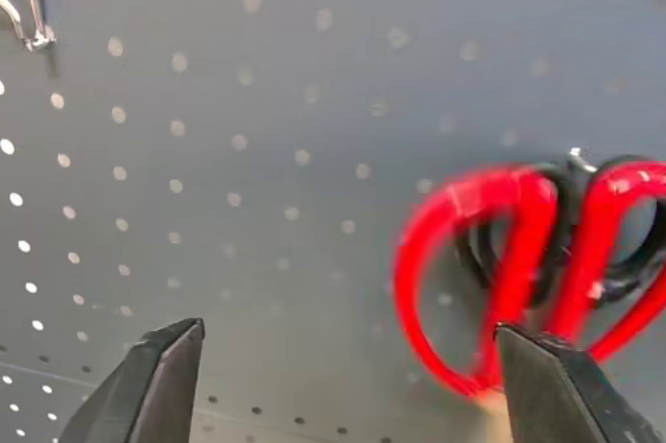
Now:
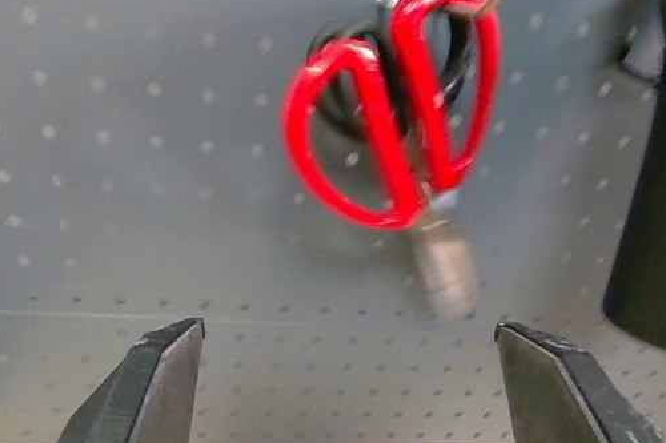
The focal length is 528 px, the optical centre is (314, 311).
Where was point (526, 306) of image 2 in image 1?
out of view
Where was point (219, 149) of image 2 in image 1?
[347, 280]
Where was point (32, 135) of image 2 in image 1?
[155, 237]
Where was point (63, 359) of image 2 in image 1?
hidden
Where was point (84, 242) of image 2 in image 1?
hidden
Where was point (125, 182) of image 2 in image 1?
[240, 295]
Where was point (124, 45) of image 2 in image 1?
[266, 166]
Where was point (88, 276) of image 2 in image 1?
hidden
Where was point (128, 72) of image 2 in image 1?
[265, 192]
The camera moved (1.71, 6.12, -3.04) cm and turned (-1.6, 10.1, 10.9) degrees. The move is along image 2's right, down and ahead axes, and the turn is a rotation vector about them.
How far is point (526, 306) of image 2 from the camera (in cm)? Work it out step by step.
Match in image 1: out of view, so can't triangulate
Depth: about 34.4 cm
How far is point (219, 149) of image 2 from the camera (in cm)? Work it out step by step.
Match in image 1: (347, 280)
Lens distortion: small
Corrected for the turn = (347, 280) rotated by (1.6, -10.1, -10.9) degrees = (246, 268)
Disparity in y = 268 - 149 = 119 px
Pixels from centre = 268 - 311 = -43 px
Depth = (focal length * move down - pixels from centre * move ahead) / disparity = (528 * 6.12 - (-43) * (-3.04)) / 119 = (3231.36 - 130.72) / 119 = 3100.64 / 119 = 26.1 cm
